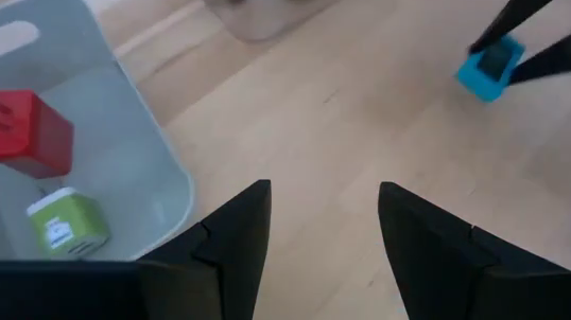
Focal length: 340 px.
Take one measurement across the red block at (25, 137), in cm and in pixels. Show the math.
Actual span ≈ 5.9 cm
Endpoints: (23, 173), (29, 90)
Span in the image = √((29 − 23)² + (173 − 90)²) = 83 px
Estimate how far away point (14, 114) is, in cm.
21.9
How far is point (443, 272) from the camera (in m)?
0.07
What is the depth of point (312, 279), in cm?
24.8
